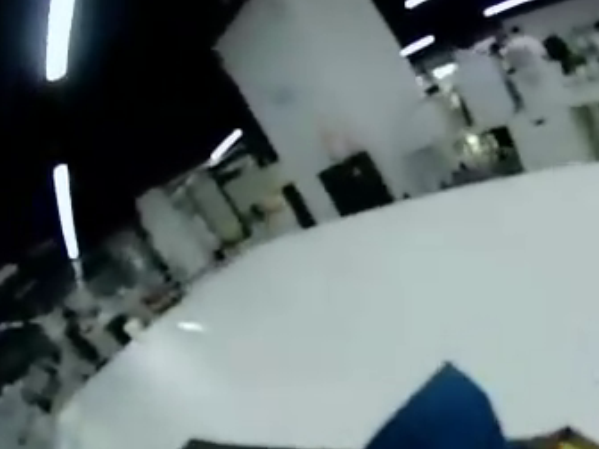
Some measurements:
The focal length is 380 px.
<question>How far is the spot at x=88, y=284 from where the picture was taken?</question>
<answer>4878 mm</answer>
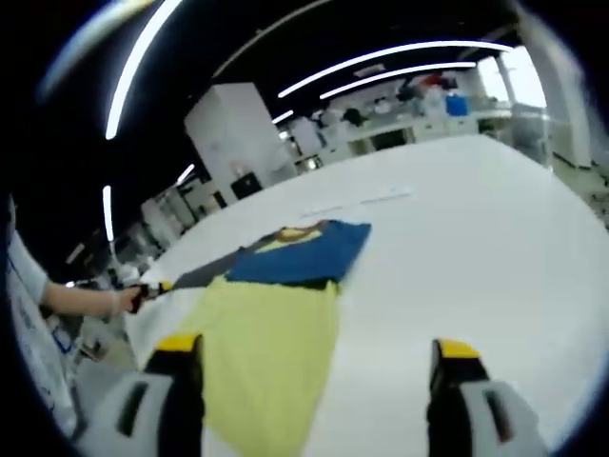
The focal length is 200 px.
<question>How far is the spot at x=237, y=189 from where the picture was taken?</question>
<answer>2687 mm</answer>
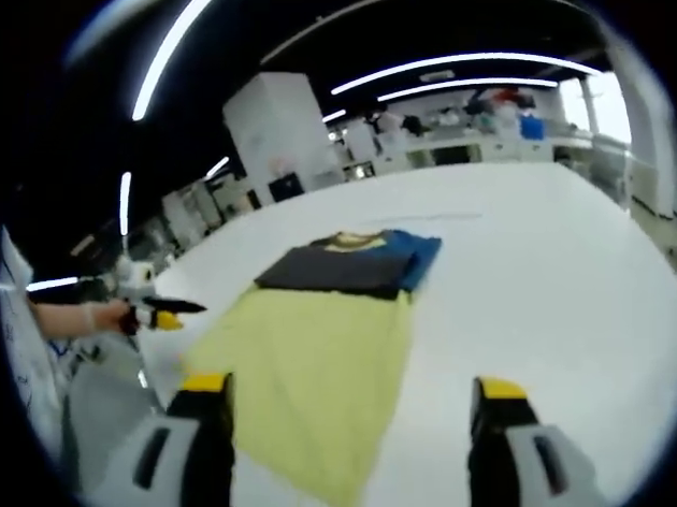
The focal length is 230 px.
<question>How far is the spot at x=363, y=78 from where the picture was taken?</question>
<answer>3765 mm</answer>
